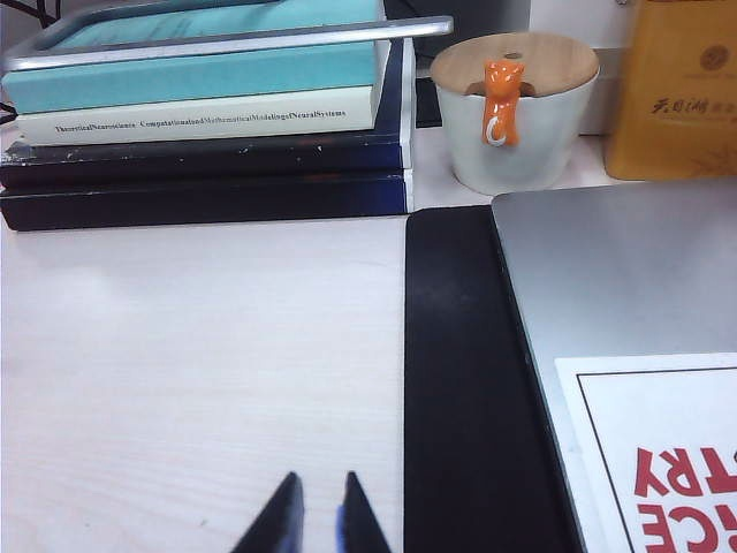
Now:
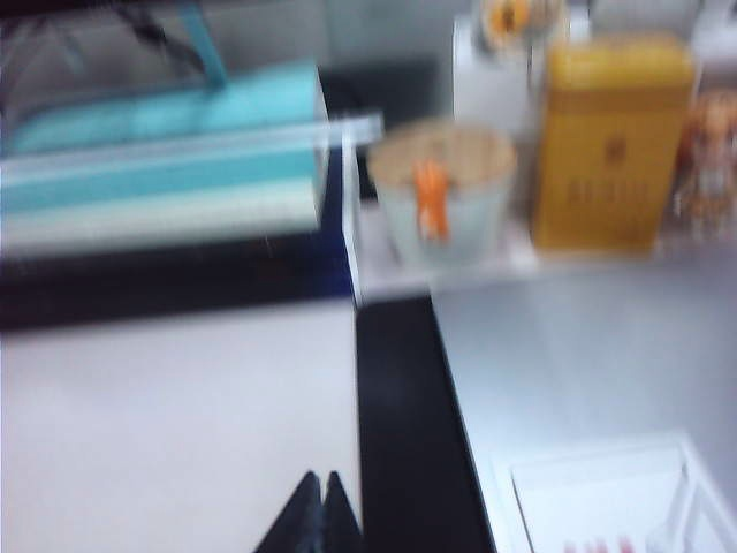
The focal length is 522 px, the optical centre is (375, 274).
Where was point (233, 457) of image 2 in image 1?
[272, 354]
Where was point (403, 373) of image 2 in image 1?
[456, 287]
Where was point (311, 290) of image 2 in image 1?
[361, 204]
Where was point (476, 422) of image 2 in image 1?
[537, 332]
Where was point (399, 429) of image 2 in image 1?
[449, 338]
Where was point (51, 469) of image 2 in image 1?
[87, 352]
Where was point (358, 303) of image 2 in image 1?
[410, 220]
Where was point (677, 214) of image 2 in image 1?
out of view
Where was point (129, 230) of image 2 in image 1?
[178, 129]
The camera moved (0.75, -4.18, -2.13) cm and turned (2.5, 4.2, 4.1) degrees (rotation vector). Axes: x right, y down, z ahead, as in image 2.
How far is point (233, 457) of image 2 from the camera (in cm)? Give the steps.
In image 1: (272, 354)
Lens distortion: small
Without the rotation = (272, 354) rotated by (-2.5, -4.2, -4.1) degrees = (238, 388)
Disparity in y = 388 − 457 = -69 px
Pixels from centre = 388 − 274 = 114 px
Depth = (focal length × move down − pixels from centre × move ahead) ÷ disparity = (522 × (-4.18) − 114 × (-2.13)) ÷ (-69) = (-2181.96 − (-242.82)) ÷ (-69) = -1939.14 ÷ (-69) = 28.1 cm
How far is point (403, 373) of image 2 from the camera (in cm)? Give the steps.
In image 1: (456, 287)
Lens distortion: small
Without the rotation = (456, 287) rotated by (-2.5, -4.2, -4.1) degrees = (419, 305)
Disparity in y = 305 − 373 = -68 px
Pixels from centre = 305 − 274 = 31 px
Depth = (focal length × move down − pixels from centre × move ahead) ÷ disparity = (522 × (-4.18) − 31 × (-2.13)) ÷ (-68) = (-2181.96 − (-66.03)) ÷ (-68) = -2115.93 ÷ (-68) = 31.1 cm
